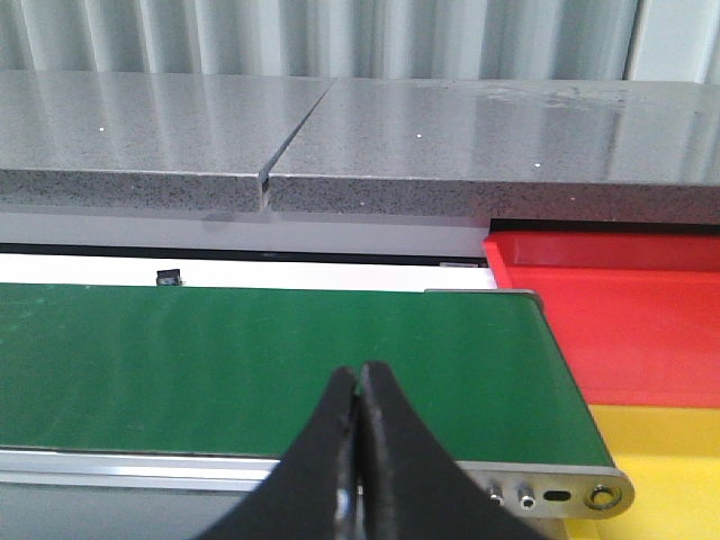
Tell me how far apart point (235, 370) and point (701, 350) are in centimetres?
35.7

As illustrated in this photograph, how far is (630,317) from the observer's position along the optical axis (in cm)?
47.3

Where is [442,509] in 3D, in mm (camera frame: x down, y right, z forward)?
(30, 10, 66)

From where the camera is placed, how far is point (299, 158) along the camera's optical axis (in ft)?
1.873

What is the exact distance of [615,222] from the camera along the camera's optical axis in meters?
0.526

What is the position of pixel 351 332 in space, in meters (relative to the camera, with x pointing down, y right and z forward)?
(0.046, -0.003, 0.335)

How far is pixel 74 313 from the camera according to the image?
13.91 inches

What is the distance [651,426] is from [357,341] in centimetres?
18.3

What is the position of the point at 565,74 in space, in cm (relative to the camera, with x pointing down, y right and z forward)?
(-33.6, 38.6, 103.1)

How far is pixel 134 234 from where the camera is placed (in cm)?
58.0

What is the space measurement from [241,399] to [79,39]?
112.1 centimetres

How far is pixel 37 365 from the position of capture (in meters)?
0.306

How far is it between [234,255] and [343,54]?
628mm

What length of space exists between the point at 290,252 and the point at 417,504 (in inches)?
20.45

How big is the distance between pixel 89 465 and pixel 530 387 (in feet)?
0.707

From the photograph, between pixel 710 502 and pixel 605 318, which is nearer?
pixel 710 502

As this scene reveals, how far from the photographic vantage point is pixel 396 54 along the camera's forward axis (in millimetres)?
1040

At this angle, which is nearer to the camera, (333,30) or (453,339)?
(453,339)

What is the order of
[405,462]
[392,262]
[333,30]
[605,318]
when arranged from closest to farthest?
[405,462] → [605,318] → [392,262] → [333,30]

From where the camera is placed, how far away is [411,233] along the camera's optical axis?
0.555 m

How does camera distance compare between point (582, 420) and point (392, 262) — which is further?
point (392, 262)

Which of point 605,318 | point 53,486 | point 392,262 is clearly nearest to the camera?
point 53,486

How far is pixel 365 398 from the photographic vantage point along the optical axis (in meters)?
0.096
